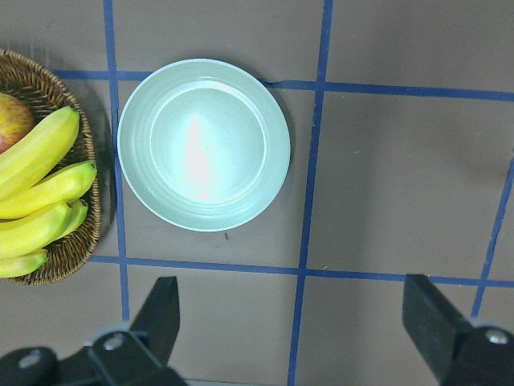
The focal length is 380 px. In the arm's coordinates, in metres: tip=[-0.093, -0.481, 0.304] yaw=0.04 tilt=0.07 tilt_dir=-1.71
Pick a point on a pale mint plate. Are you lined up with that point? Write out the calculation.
Pale mint plate: pixel (204, 146)
Where the gripper would land: (281, 158)
Offset right in the image ≈ -0.092 m
Offset up in the image ≈ 0.013 m
Image right, in the arm's axes = (cos(yaw), sin(yaw)) = (cos(0.04), sin(0.04)) = (0.999, 0.040)
Image up, in the arm's axes = (-sin(yaw), cos(yaw)) = (-0.040, 0.999)
Move = offset right · image right + offset up · image up = -0.092 · (0.999, 0.040) + 0.013 · (-0.040, 0.999) = (-0.092, 0.009) m
Target = tip + move = (-0.093, -0.481) + (-0.092, 0.009) = (-0.185, -0.472) m
Distance to move = √((-0.092)² + 0.009²) = 0.092 m
Lined up (within 0.02 m)? 0.092 ≥ 0.02, so no
